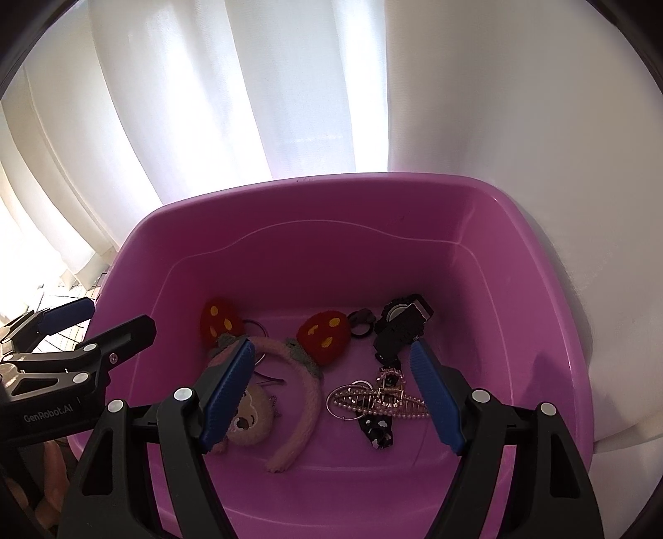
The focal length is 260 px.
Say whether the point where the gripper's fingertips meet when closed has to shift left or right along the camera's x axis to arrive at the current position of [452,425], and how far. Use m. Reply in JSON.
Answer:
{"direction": "right", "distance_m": 0.036}

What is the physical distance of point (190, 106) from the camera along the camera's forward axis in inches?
7.17

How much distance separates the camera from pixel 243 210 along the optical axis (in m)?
0.20

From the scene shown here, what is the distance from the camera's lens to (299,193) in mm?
187

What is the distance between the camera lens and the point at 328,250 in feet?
0.76

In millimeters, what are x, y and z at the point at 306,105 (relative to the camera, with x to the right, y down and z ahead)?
(-21, -142, 169)

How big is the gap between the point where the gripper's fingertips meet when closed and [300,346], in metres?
0.15

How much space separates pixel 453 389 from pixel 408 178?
0.492 feet

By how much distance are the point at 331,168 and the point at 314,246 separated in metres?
0.07

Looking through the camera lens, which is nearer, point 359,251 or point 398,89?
point 398,89

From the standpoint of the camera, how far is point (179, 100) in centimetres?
17.5

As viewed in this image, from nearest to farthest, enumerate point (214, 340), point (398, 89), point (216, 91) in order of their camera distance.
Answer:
1. point (398, 89)
2. point (216, 91)
3. point (214, 340)

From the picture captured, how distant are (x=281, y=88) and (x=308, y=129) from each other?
4.5 cm

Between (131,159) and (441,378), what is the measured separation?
15.58 inches

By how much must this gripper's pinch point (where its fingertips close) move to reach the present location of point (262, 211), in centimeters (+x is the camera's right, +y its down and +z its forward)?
(-6.0, -9.5, 7.0)

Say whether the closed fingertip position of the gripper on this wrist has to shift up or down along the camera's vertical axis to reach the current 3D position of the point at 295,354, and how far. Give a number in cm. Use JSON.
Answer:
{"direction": "down", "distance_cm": 4.1}

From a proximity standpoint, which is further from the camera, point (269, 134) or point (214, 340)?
point (214, 340)

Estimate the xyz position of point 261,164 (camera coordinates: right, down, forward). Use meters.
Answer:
(-0.074, -0.120, 0.235)

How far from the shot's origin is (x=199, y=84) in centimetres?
16.0

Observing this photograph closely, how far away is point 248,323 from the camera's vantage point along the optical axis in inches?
11.88

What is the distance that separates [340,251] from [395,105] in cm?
13.4

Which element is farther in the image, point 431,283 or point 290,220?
point 431,283

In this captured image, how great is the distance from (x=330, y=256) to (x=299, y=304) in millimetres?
84

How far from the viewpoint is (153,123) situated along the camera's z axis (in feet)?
0.63

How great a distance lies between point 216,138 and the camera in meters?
0.21

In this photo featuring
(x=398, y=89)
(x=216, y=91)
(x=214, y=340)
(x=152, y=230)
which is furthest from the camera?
(x=214, y=340)

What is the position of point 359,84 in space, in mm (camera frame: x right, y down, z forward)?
(20, -157, 158)
